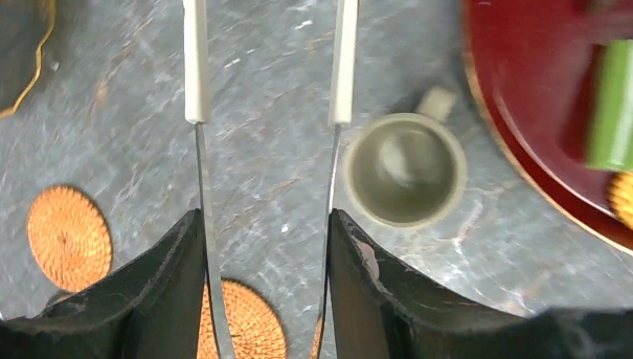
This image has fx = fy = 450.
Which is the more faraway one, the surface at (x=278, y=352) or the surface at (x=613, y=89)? The surface at (x=278, y=352)
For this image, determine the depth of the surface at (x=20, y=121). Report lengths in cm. 41.2 cm
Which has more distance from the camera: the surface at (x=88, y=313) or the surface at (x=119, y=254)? The surface at (x=119, y=254)
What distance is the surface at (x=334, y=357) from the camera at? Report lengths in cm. 36.1 cm
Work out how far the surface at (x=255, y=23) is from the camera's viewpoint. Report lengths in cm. 32.1 cm
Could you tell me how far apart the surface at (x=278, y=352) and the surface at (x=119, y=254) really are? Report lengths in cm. 17.1 cm
